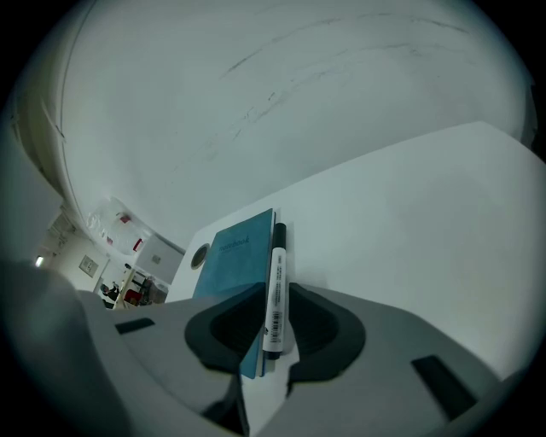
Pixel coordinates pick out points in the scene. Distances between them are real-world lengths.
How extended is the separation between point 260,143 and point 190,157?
0.274 metres

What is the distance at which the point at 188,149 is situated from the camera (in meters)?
0.386

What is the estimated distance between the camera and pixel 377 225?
0.370ft

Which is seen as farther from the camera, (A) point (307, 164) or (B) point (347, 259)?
(A) point (307, 164)

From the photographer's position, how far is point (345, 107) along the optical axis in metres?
0.263

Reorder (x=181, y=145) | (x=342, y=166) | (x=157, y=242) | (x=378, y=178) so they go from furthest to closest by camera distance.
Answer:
(x=157, y=242)
(x=181, y=145)
(x=342, y=166)
(x=378, y=178)

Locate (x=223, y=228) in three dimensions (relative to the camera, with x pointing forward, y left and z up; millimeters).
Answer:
(286, 117, -21)

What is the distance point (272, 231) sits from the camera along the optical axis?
0.178 m

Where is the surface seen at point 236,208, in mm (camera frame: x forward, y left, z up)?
(556, 166, 47)

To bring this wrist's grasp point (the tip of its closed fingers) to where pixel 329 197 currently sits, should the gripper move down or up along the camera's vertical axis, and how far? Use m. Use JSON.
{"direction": "up", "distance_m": 0.084}

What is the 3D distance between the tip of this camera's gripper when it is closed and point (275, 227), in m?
0.078

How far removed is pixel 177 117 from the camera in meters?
0.300

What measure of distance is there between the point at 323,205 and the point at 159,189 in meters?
0.747

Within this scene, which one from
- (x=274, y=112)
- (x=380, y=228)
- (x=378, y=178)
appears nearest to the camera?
(x=380, y=228)

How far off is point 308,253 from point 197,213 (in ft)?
2.118

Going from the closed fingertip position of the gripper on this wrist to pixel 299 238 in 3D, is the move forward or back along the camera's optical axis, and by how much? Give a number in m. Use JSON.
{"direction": "forward", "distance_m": 0.053}

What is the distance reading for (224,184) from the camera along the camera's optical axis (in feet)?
1.571

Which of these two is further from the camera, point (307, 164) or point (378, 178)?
point (307, 164)

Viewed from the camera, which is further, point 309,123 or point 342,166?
point 309,123

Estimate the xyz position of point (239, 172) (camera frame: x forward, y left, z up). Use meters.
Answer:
(0.439, 0.126, 0.167)

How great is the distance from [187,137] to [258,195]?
0.337 m

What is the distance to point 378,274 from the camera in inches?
3.41

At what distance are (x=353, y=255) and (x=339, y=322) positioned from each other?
75mm

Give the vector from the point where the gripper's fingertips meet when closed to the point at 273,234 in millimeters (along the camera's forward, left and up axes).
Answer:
(61, -6, 33)

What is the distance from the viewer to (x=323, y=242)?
136mm

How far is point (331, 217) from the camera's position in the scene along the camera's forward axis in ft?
0.501

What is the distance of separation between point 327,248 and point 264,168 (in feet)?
1.204
